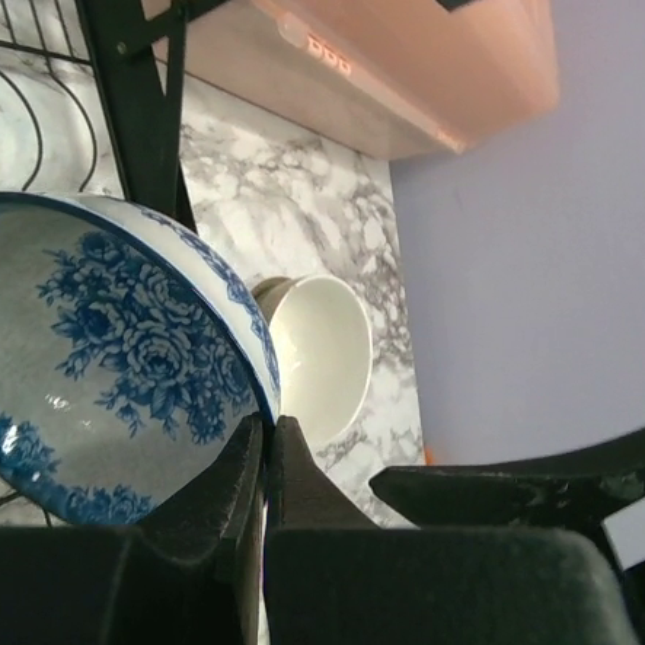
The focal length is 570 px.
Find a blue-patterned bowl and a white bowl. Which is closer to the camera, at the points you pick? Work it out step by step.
Blue-patterned bowl: at (93, 350), depth ≈ 18.2 cm
White bowl: at (316, 316), depth ≈ 41.9 cm
Comparison: 18.2 < 41.9
Closer to the camera: blue-patterned bowl
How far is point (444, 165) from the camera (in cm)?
73.7
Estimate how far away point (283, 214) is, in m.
0.525
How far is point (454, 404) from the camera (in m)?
0.758
